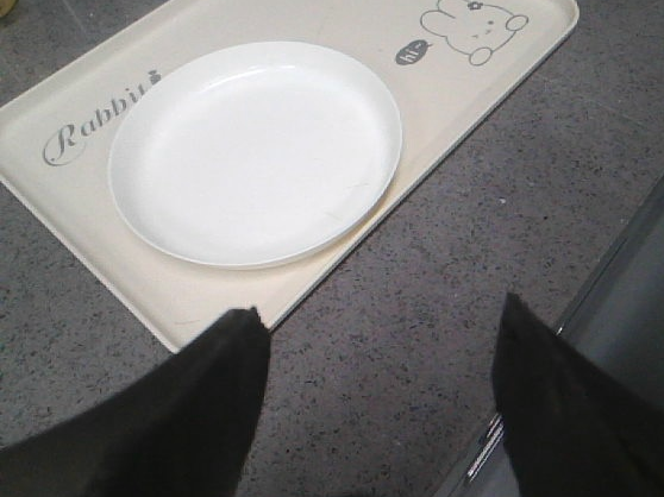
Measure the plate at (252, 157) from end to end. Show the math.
Physical span ≈ 18.2 cm
Endpoints: (110, 155), (399, 155)
Apparent span = 399 - 110 = 289 px
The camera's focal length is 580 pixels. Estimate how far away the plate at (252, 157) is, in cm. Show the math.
Distance from the camera = focal length * physical span / apparent span = 580 * 18.2 / 289 = 36.5 cm
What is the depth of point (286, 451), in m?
0.284
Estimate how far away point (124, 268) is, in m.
0.343
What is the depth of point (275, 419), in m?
0.293
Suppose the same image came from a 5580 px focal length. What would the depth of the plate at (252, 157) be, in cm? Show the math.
Distance from the camera = focal length * physical span / apparent span = 5580 * 18.2 / 289 = 351.4 cm
